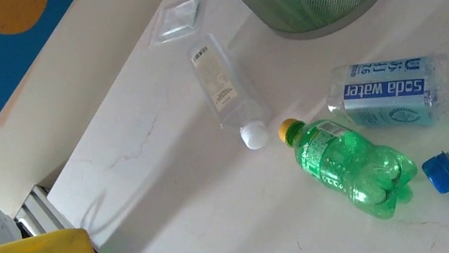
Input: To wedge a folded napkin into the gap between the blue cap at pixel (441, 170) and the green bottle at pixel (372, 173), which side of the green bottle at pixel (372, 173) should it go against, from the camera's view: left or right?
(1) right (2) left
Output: (1)
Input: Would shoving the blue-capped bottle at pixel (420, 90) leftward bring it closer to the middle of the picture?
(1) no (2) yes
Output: (2)
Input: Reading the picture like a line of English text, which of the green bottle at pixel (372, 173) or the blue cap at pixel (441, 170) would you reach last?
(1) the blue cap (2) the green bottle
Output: (1)
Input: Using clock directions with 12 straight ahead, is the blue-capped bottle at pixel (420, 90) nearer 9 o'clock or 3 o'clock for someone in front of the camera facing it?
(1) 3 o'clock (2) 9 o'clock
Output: (2)
